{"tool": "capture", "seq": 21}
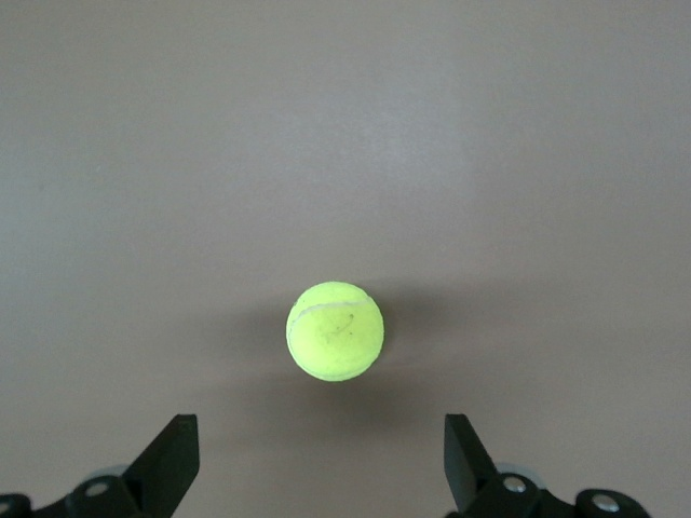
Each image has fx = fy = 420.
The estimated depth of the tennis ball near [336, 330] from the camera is 251 mm.
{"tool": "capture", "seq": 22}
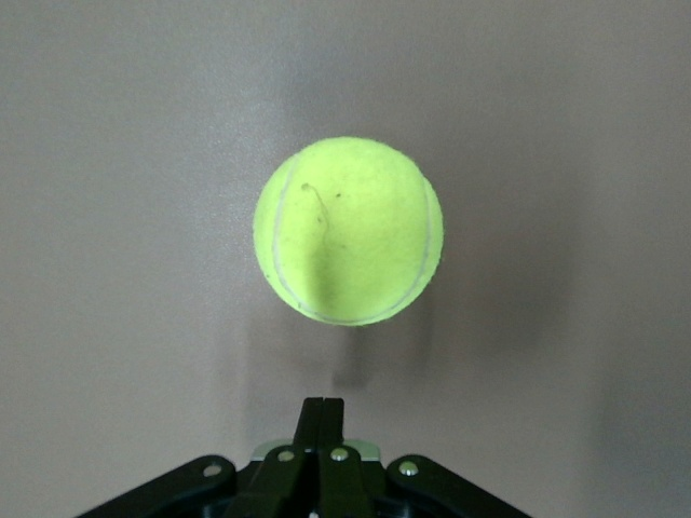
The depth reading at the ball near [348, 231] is 115 mm.
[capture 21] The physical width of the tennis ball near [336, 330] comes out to 63 mm.
